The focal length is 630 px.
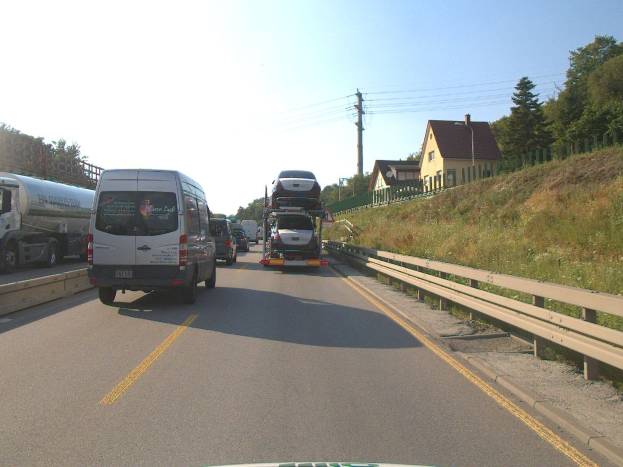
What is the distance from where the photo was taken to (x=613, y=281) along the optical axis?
14.7 meters

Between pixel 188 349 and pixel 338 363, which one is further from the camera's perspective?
pixel 188 349

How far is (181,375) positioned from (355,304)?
714cm

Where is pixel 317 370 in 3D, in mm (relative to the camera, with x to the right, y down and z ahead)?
(62, 1461, 7033)

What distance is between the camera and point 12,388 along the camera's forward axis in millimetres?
6017

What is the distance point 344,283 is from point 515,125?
203 ft

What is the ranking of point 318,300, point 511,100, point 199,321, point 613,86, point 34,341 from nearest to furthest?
point 34,341
point 199,321
point 318,300
point 613,86
point 511,100

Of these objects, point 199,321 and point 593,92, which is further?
point 593,92

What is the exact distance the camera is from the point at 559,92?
79.0 m

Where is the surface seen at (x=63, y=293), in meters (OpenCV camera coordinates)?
(-5.44, 1.25, 13.67)

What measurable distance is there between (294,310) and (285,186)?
11069mm

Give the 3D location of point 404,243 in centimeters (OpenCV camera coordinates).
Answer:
(456, 46, 3090)

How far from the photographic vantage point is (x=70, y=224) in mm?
26422

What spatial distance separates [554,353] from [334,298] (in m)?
7.31

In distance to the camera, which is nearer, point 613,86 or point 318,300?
point 318,300

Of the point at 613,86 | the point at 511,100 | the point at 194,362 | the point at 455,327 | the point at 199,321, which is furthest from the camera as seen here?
the point at 511,100

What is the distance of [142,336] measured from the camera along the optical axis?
9.10 m

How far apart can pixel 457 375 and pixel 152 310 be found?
22.6 feet

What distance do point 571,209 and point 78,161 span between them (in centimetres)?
3523

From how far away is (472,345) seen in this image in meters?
9.07

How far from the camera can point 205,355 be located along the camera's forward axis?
25.5ft

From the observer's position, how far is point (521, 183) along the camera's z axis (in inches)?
1399

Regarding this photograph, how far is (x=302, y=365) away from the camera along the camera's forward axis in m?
7.32
